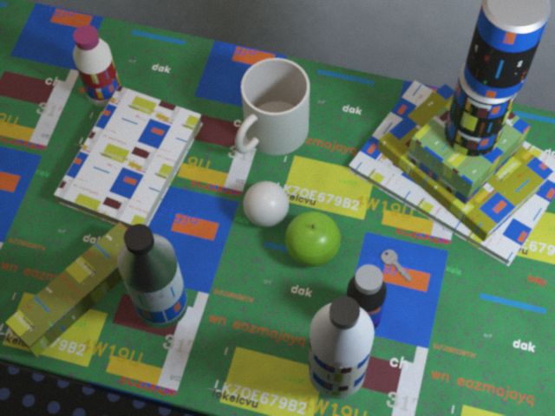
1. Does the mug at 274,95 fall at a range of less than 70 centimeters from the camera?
No
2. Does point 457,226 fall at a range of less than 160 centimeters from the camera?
Yes
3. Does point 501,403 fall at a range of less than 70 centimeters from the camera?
No
